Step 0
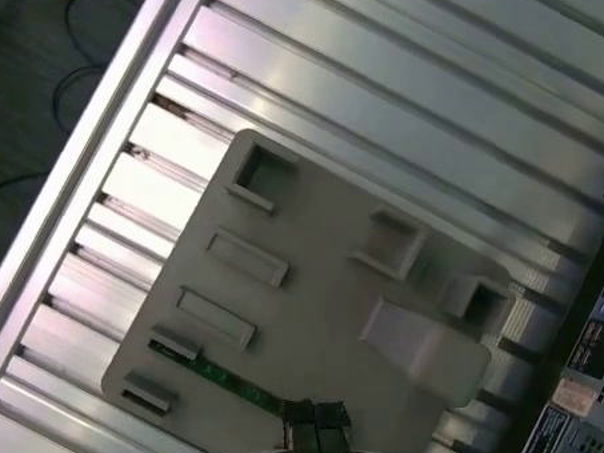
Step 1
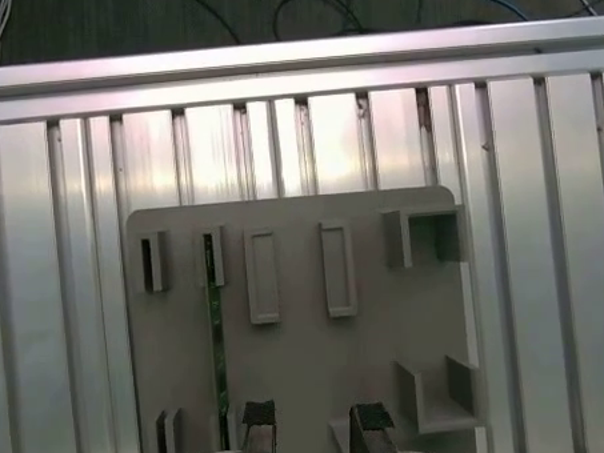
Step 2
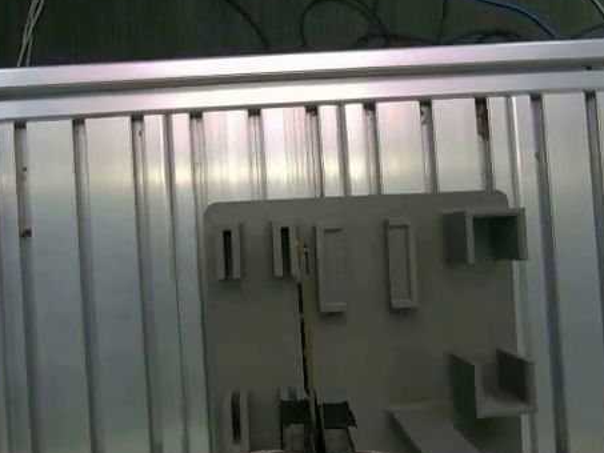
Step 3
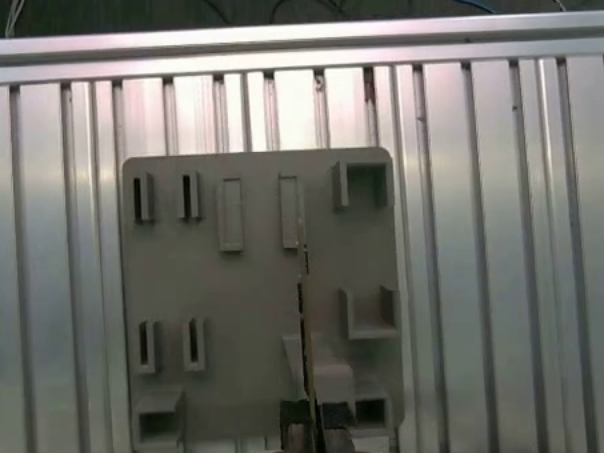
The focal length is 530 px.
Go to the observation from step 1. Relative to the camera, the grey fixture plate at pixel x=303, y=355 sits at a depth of thirty-three centimetres.
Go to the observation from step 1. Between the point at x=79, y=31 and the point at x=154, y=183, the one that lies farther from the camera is the point at x=79, y=31.
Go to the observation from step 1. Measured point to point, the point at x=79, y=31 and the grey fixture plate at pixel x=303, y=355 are one hundred nine centimetres apart.
